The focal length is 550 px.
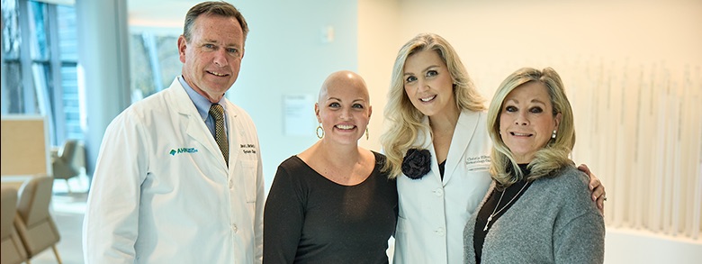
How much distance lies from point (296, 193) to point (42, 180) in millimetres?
1175

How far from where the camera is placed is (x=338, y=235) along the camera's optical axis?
184 centimetres

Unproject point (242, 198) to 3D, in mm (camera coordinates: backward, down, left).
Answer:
(-1968, 237, 386)

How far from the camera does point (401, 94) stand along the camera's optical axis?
218cm

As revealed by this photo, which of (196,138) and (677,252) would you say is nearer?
(196,138)

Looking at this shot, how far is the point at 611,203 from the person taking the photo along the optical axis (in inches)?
164

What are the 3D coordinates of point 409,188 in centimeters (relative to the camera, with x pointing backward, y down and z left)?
(-206, 21, -22)

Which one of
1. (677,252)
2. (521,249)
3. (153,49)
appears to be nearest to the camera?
(521,249)

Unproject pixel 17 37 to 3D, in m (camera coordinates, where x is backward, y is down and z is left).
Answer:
(-2.31, -0.39, 1.39)

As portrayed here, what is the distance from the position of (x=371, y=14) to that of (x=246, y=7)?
1.25 metres

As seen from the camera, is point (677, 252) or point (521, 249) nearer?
point (521, 249)

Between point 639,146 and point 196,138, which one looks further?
point 639,146

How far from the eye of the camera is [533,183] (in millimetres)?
1743

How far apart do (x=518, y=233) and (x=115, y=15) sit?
289 cm

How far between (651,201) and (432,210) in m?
2.68

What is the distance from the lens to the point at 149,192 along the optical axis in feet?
5.82

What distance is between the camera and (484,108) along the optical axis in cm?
219

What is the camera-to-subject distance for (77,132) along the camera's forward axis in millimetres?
2914

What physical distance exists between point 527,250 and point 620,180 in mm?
2828

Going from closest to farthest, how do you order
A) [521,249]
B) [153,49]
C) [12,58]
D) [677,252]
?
[521,249]
[12,58]
[677,252]
[153,49]

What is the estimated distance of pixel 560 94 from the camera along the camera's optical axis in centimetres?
177

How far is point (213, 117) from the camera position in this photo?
198 centimetres

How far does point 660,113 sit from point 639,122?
159 mm
